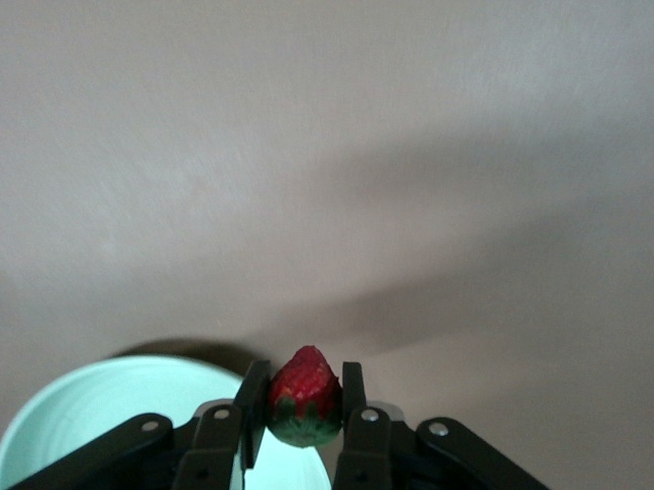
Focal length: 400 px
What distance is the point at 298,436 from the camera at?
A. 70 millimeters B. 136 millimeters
B
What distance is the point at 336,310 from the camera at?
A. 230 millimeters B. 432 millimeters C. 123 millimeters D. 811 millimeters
A
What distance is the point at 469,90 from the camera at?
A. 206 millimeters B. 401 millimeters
A
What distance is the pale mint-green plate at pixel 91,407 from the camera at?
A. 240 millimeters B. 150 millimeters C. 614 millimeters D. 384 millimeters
A
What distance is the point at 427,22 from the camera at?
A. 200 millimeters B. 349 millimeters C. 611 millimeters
A
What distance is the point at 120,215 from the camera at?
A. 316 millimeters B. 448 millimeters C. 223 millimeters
C
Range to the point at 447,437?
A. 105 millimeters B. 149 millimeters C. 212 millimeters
A
